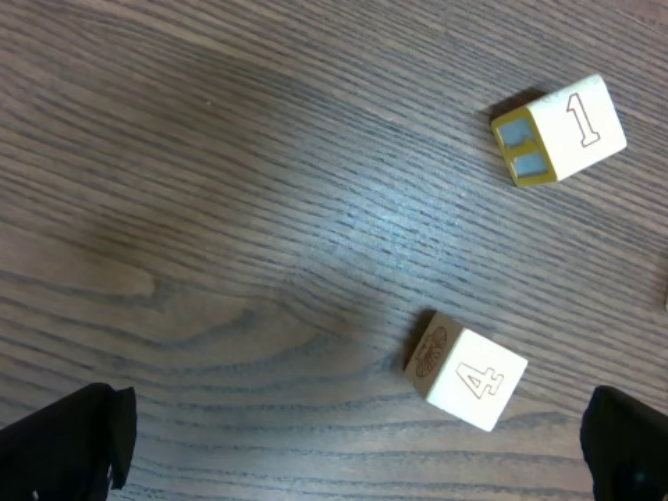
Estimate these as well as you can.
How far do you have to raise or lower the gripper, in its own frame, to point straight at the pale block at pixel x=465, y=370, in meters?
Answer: 0.038 m down
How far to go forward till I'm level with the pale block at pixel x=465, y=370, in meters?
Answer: about 0.057 m
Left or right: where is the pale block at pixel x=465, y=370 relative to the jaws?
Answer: right
